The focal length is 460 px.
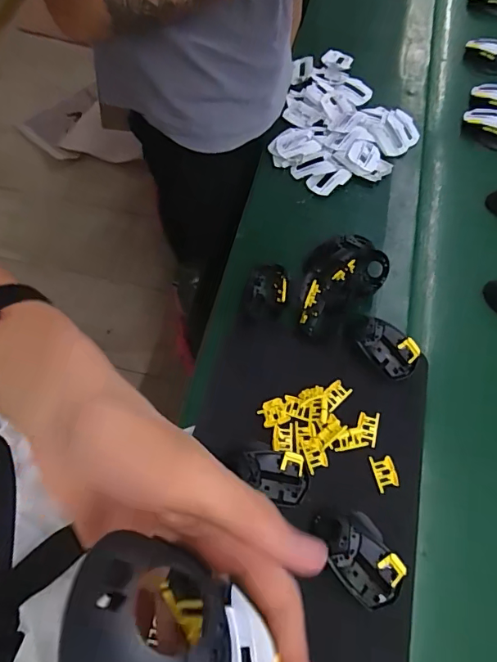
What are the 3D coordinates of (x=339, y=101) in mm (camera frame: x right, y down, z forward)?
(191, -481, 926)

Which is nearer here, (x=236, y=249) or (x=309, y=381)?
(x=309, y=381)

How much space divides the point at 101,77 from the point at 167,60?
0.627ft

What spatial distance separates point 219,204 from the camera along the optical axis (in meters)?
0.881

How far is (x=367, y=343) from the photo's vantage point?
65.8 centimetres

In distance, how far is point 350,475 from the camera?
0.602 meters

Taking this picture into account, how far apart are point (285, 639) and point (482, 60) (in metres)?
1.203

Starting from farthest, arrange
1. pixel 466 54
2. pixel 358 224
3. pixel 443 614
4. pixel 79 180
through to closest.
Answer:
1. pixel 79 180
2. pixel 466 54
3. pixel 358 224
4. pixel 443 614

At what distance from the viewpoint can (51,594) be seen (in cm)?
31.3

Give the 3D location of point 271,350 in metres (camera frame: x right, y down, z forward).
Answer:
(0.035, 0.027, 0.682)

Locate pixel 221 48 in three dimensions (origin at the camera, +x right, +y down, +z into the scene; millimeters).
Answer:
(-40, -429, 673)

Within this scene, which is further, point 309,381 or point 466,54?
point 466,54

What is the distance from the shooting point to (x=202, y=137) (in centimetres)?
77.2

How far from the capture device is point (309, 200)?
840 mm

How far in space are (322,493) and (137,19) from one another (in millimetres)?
624

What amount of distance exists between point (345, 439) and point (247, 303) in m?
0.250

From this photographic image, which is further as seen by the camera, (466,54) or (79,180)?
(79,180)

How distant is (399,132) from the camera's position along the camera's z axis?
0.878 m

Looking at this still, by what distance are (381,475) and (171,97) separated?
63.2 centimetres

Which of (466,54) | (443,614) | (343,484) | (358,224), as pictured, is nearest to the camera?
(343,484)

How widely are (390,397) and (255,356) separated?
0.666 feet

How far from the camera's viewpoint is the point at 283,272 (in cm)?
72.7

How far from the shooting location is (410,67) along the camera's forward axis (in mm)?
1030
